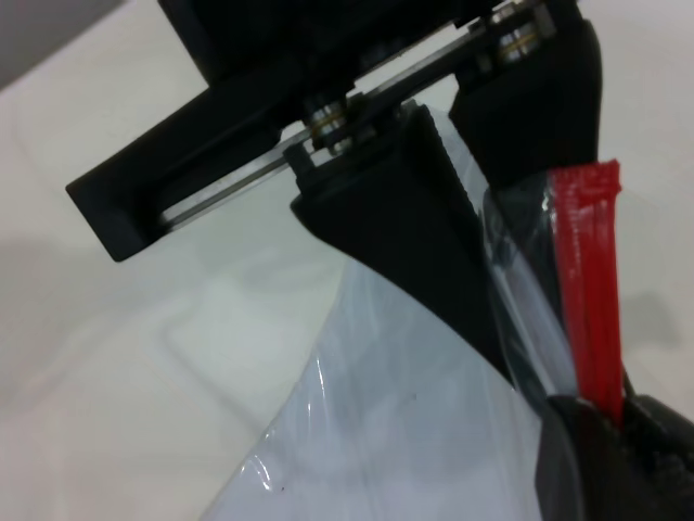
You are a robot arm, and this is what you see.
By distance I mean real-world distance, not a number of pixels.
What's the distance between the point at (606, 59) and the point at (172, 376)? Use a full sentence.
The point at (606, 59) and the point at (172, 376) are 27.8 cm apart.

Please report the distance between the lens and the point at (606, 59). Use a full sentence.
The estimated depth of the point at (606, 59) from the camera is 35.0 cm.

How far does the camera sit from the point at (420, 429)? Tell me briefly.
The camera depth at the point at (420, 429) is 29.1 cm.

